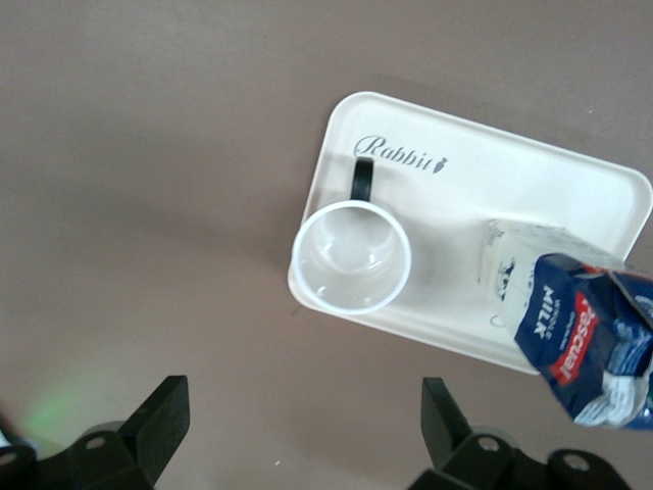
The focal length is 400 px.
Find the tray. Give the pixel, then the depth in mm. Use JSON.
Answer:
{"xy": [459, 153], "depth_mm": 372}

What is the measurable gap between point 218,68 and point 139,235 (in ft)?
0.634

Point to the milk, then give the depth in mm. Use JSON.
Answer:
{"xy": [582, 327], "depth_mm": 229}

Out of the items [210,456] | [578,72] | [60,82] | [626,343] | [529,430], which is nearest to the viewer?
[626,343]

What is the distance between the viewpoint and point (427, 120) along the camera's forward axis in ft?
1.203

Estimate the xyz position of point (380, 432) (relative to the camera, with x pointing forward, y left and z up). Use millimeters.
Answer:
(465, -59, -216)

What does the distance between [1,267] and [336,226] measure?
1.284ft

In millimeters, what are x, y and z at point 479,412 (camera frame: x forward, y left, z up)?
(446, -169, -186)

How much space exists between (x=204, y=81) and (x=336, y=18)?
0.447ft

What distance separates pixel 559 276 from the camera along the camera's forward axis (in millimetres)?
255

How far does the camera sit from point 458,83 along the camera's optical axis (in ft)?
1.174

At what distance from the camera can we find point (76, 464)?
3.79 inches

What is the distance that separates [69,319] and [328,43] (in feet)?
1.380

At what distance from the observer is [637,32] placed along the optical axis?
0.335m

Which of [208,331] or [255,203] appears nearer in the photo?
[255,203]

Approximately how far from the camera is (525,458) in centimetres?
10.6

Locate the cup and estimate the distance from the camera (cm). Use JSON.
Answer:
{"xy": [350, 256], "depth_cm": 40.7}

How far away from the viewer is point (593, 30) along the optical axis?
33.7 centimetres

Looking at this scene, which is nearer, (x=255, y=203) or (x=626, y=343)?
(x=626, y=343)

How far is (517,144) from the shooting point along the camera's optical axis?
0.365 meters
